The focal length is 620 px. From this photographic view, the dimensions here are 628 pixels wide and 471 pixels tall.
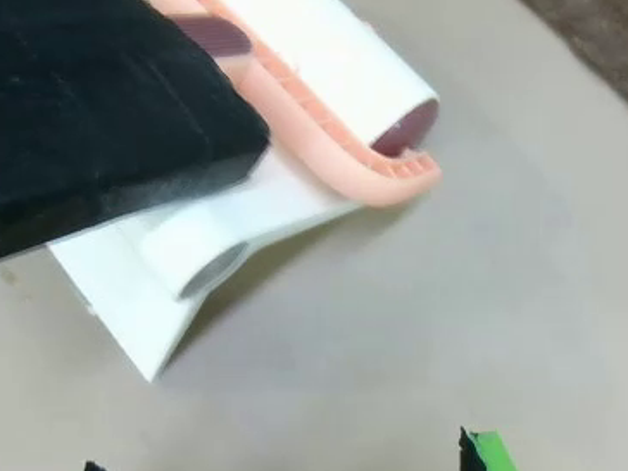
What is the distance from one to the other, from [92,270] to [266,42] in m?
0.104

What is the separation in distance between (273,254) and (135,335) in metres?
0.061

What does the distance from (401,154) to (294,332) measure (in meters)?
0.078

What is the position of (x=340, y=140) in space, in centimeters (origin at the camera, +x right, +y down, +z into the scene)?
(0.8, -2.7, 17.7)

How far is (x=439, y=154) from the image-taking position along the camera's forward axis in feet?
0.804

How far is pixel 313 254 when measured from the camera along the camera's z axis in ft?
0.788

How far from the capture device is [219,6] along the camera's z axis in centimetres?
19.1

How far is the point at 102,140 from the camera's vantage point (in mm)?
115

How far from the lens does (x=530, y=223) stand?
0.779ft

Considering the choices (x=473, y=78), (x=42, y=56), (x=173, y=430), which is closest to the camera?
(x=42, y=56)

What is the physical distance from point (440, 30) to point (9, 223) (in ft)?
0.690

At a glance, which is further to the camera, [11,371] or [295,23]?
[11,371]

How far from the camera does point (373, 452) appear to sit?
0.224 m

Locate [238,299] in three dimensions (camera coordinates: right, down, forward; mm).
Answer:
(-29, 24, 239)

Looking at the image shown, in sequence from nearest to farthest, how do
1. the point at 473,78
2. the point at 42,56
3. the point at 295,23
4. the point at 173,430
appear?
the point at 42,56, the point at 295,23, the point at 173,430, the point at 473,78

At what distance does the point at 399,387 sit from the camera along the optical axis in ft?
0.750

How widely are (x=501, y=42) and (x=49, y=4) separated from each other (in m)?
0.189

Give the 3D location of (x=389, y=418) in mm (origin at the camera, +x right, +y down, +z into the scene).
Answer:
(29, 68, 227)

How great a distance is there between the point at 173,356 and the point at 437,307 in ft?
0.342

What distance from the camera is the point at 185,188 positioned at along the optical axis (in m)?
0.137

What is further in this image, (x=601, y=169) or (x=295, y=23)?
(x=601, y=169)

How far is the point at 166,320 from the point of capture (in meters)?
0.197

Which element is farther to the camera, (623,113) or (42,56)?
(623,113)
